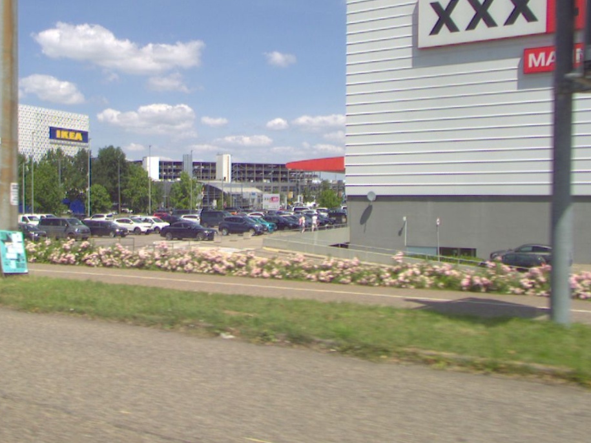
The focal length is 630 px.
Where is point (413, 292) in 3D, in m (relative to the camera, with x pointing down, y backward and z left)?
(1.24, -12.22, -2.07)

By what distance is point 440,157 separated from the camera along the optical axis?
54.8 m

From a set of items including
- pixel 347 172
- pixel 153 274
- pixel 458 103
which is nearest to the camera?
pixel 153 274

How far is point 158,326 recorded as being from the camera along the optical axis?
843cm

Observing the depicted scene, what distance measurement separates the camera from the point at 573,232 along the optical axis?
26.6 feet

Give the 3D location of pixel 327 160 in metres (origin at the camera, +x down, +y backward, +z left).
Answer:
(-5.27, -58.33, -2.64)

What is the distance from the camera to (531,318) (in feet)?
30.6

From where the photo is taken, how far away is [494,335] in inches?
308

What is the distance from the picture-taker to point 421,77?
55128 mm

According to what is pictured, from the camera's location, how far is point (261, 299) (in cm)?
1015

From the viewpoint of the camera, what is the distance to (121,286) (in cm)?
1115

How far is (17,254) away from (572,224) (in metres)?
9.50

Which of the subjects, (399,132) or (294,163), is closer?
(399,132)

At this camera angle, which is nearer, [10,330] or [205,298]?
[10,330]

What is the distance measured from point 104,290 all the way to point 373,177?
47.6 m

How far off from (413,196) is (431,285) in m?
43.6

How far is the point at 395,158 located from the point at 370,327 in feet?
161

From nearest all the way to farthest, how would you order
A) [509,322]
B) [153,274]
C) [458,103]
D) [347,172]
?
1. [509,322]
2. [153,274]
3. [458,103]
4. [347,172]

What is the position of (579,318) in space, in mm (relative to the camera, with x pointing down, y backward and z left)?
(1273, -9642, -3797)

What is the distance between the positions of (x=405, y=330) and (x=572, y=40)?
3.73 m

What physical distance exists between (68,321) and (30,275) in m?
4.00

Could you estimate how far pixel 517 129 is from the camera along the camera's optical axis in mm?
52621

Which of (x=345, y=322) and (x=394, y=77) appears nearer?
(x=345, y=322)
